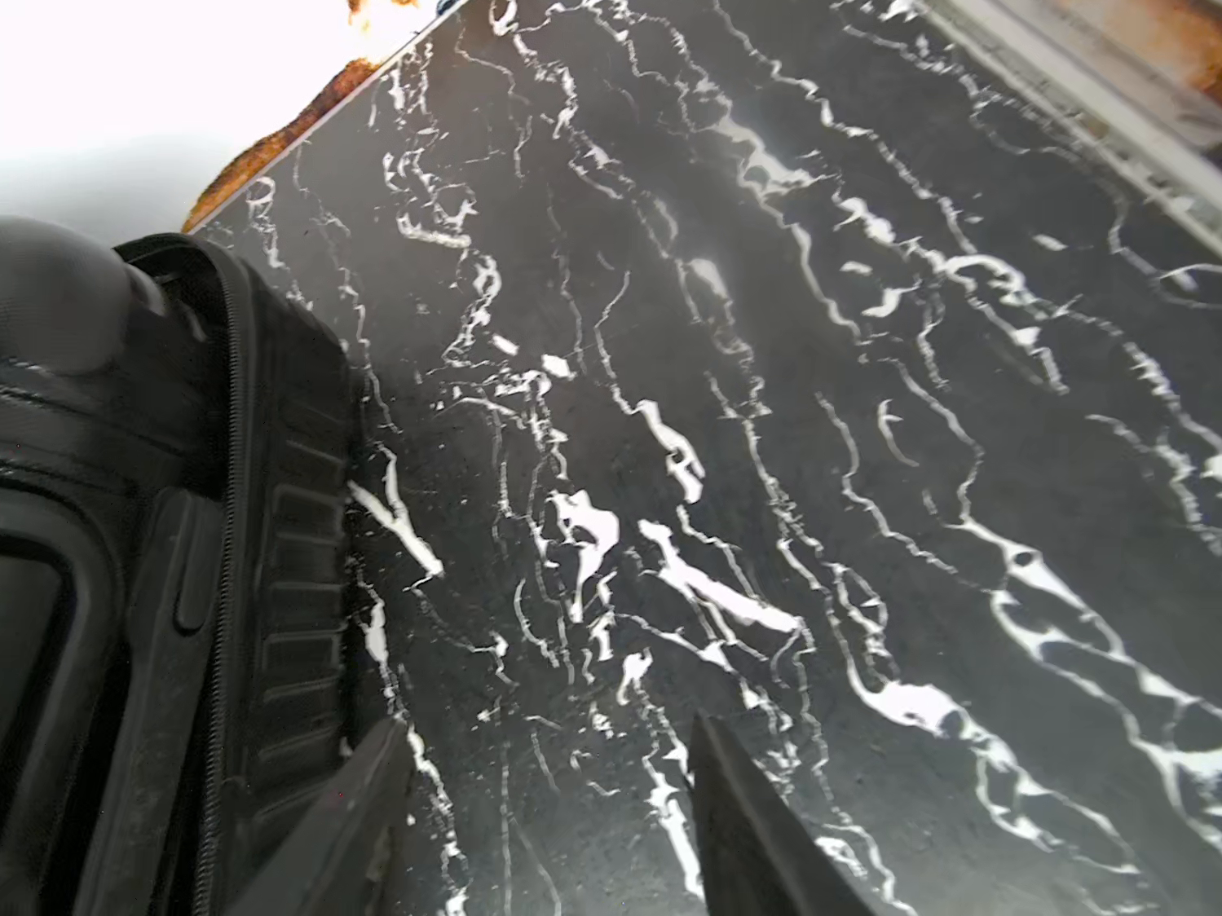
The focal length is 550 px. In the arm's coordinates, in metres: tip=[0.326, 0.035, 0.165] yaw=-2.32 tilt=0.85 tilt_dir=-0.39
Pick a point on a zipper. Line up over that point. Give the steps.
Zipper: pixel (233, 316)
Where the gripper would land: (686, 677)
Error right in the image: about -0.166 m
Error up in the image: about 0.134 m
Image right, in the arm's axes = (cos(yaw), sin(yaw)) = (cos(-2.32), sin(-2.32)) = (-0.681, -0.732)
Image up, in the arm's axes = (-sin(yaw), cos(yaw)) = (0.732, -0.681)
Move = error right * image right + error up * image up = -0.166 * (-0.681, -0.732) + 0.134 * (0.732, -0.681) = (0.211, 0.030) m
New position = tip + move = (0.326, 0.035) + (0.211, 0.030) = (0.537, 0.065) m
Length of the move = sqrt(0.211^2 + 0.030^2) = 0.213 m
Lined up before moving (within 0.02 m)? 0.213 >= 0.02, so no
